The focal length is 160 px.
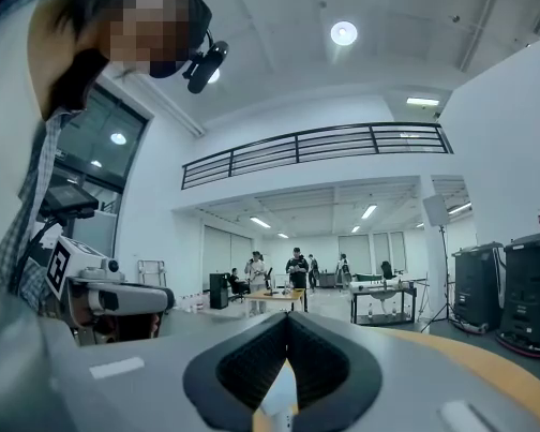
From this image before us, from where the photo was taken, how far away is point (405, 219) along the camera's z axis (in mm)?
4005

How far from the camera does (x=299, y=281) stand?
3138 millimetres

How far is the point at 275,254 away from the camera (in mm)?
5655

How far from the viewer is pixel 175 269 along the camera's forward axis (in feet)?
10.979

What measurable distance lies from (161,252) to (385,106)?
5.546 m

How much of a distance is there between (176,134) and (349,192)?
4.264 metres

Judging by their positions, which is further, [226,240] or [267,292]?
[226,240]

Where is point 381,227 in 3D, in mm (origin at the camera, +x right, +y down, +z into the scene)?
(3701, 320, 4601)

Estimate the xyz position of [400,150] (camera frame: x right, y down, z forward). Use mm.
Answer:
(2209, -1218, 2225)

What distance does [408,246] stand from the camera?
13.817ft

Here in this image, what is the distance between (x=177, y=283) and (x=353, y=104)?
5.425 meters

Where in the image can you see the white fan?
(276, 415)

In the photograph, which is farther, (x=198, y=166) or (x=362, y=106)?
(x=198, y=166)

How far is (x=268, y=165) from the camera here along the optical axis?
9.956ft

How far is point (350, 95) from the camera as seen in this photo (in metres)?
2.876

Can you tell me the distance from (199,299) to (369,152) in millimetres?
4896

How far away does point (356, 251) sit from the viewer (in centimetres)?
479.2

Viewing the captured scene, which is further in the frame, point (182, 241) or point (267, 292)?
point (182, 241)
